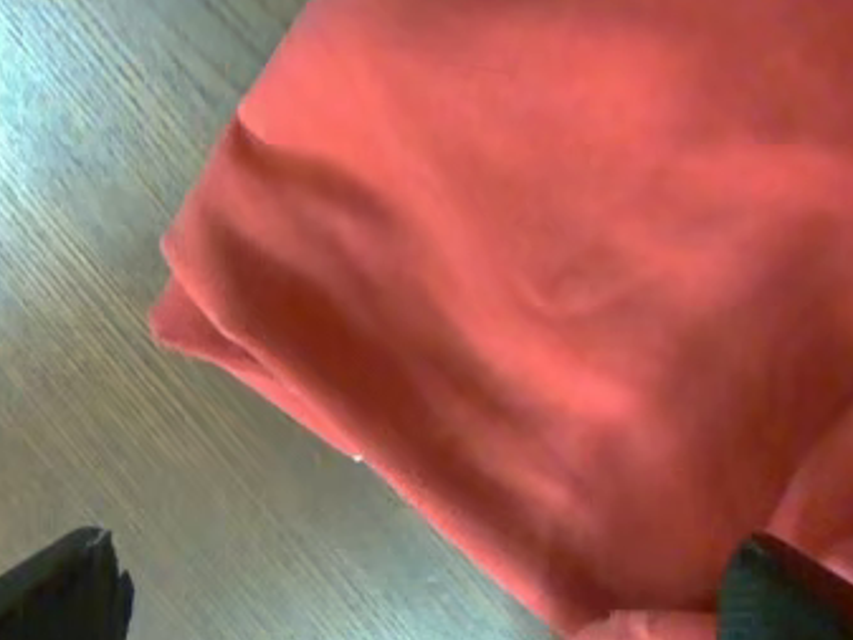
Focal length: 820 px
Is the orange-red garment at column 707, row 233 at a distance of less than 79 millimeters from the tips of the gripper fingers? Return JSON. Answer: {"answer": false}
